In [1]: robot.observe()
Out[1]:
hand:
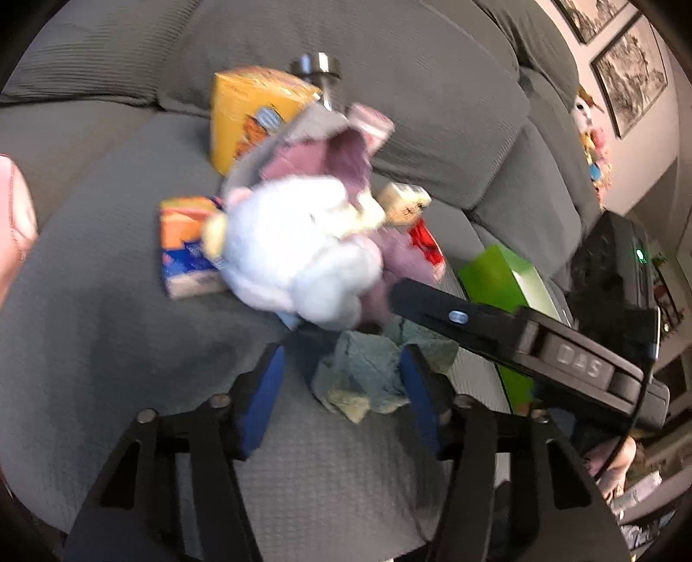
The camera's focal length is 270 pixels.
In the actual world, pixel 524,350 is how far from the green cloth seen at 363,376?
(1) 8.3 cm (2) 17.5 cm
1

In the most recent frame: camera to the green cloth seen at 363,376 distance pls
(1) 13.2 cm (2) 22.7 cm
1

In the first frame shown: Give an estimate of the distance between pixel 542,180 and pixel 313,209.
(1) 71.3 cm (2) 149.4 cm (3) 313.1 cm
1

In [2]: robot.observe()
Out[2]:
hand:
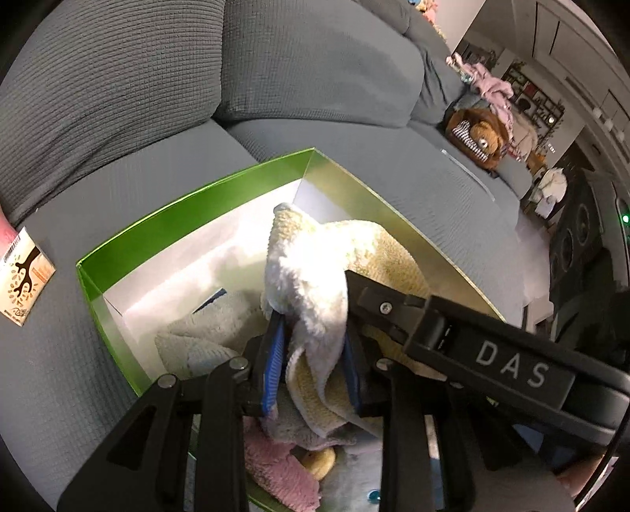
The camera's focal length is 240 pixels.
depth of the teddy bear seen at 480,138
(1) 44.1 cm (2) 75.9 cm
2

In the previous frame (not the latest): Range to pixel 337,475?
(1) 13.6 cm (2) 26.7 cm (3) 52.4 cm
1

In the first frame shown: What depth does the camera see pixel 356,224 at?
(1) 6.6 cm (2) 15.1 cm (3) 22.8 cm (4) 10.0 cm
3

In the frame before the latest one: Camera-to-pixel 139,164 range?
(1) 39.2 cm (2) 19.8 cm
2

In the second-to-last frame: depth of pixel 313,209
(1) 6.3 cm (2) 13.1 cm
2

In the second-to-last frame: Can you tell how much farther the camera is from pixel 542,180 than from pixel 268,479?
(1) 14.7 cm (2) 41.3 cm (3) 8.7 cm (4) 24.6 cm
2

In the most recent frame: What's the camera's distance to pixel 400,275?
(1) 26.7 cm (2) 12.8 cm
2

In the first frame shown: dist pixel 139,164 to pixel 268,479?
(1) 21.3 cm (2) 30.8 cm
2

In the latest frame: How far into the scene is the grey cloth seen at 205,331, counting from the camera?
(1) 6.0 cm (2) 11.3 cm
2

